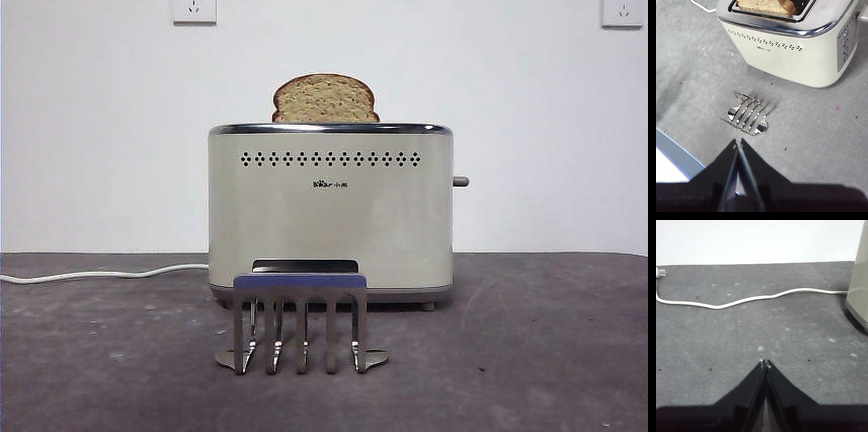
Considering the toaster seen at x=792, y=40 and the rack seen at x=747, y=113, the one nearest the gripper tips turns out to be the toaster.
